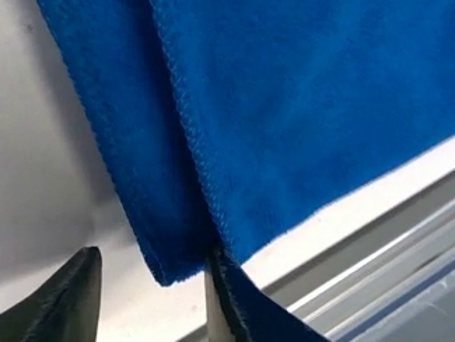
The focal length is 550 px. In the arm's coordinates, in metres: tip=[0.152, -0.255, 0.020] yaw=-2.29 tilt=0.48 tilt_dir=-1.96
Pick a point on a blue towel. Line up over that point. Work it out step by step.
Blue towel: at (284, 3)
Going straight down, the gripper lands at: (153, 251)
Error right in the image: about 0.035 m
Error up in the image: about 0.062 m
Image right, in the arm's axes = (cos(yaw), sin(yaw)) = (cos(-2.29), sin(-2.29)) = (-0.659, -0.752)
Image up, in the arm's axes = (-sin(yaw), cos(yaw)) = (0.752, -0.659)
Move = error right * image right + error up * image up = 0.035 * (-0.659, -0.752) + 0.062 * (0.752, -0.659) = (0.024, -0.067) m
New position = tip + move = (0.152, -0.255) + (0.024, -0.067) = (0.176, -0.322) m
Distance to move = sqrt(0.024^2 + (-0.067)^2) = 0.071 m
Already lined up (within 0.02 m)? 0.071 >= 0.02, so no
